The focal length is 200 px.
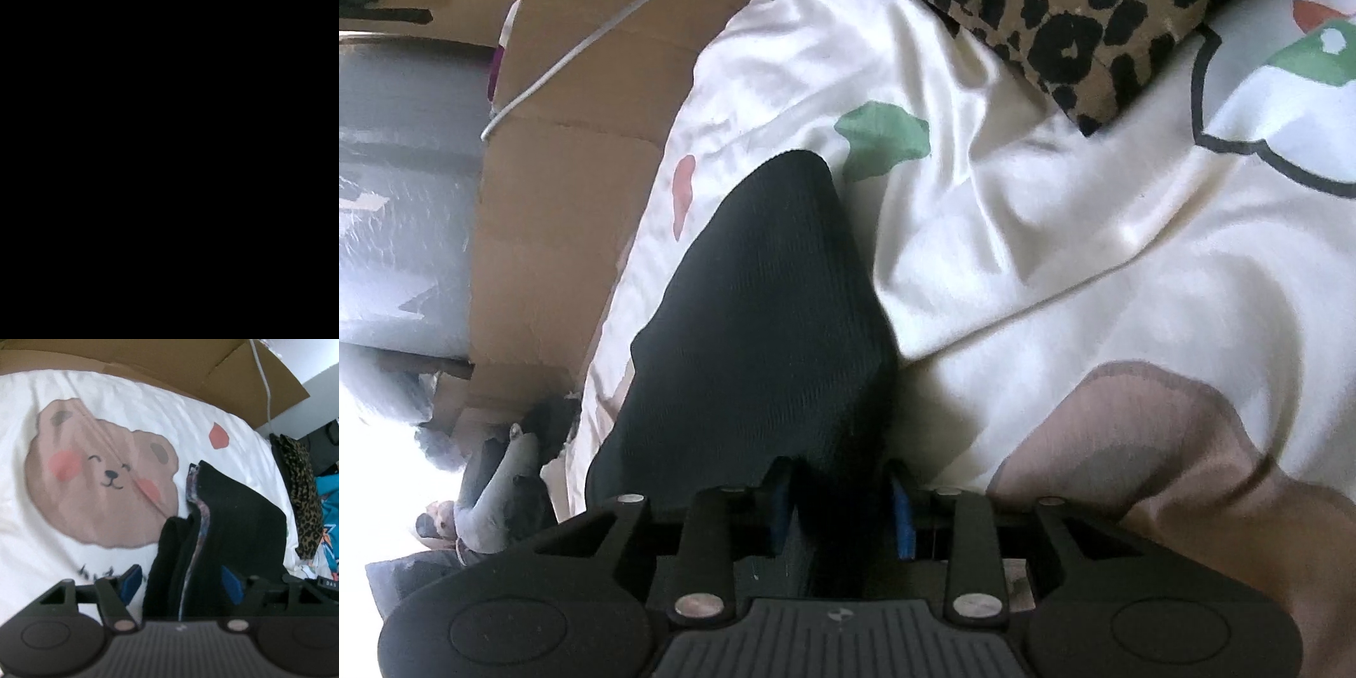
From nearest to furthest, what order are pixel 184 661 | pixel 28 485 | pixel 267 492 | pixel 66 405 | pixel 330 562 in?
pixel 184 661, pixel 28 485, pixel 66 405, pixel 267 492, pixel 330 562

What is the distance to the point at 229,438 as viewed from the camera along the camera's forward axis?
0.377 metres

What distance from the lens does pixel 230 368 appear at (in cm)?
32.2

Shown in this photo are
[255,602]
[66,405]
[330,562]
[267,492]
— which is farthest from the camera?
[330,562]

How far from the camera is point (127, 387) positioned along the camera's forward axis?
0.278m

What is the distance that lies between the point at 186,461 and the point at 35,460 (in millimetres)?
209

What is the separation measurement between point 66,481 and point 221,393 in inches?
15.77

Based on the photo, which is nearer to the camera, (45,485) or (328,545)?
(45,485)

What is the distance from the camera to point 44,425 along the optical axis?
0.179 metres

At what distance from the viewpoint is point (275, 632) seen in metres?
0.045

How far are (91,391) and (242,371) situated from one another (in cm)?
31.5

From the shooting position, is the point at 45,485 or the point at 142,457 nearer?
the point at 45,485

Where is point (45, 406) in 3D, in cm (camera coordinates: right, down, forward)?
(-16.1, -13.4, 18.5)

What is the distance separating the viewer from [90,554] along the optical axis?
17.0 cm

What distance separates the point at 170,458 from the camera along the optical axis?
27.1 cm

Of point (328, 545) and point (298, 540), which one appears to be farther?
point (328, 545)

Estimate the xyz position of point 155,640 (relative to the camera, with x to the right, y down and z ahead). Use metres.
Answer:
(-0.005, 0.040, 0.048)

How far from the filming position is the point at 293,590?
0.238 feet

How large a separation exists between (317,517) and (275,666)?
53.2 centimetres

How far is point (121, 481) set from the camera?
0.217 meters

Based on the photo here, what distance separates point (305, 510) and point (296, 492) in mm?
53

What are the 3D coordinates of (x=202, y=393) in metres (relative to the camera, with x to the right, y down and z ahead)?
(0.074, -0.277, 0.399)

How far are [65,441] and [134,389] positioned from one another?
0.169m
